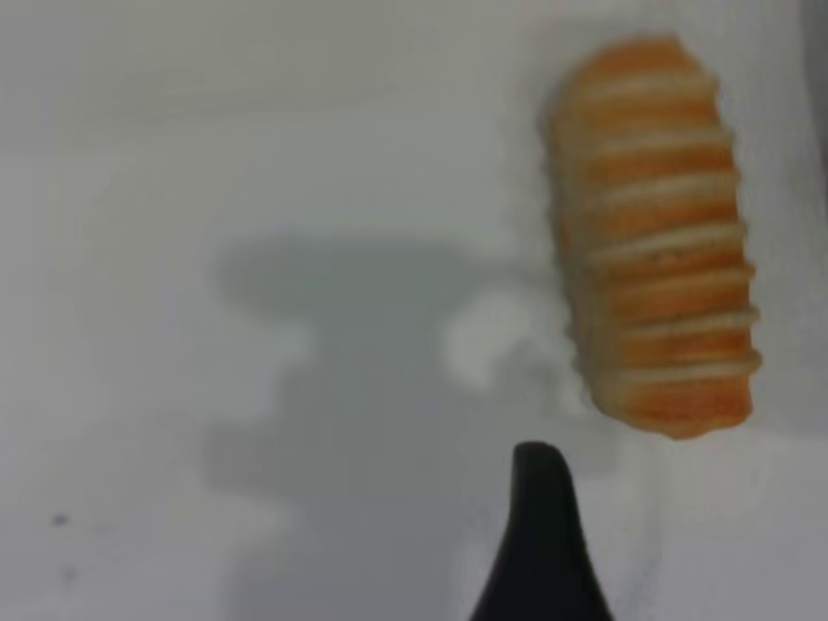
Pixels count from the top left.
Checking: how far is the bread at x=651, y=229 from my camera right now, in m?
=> Depth: 0.277 metres.
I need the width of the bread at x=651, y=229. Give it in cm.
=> It measures about 6.8 centimetres.
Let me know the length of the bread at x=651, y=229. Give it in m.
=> Maybe 0.146 metres.
